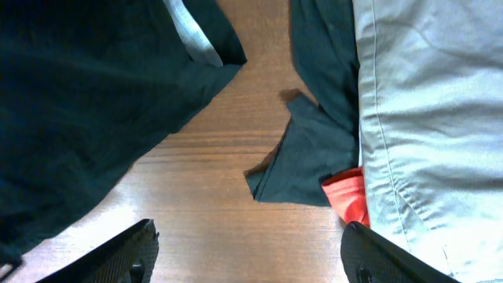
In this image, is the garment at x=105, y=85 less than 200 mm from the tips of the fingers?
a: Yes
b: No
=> b
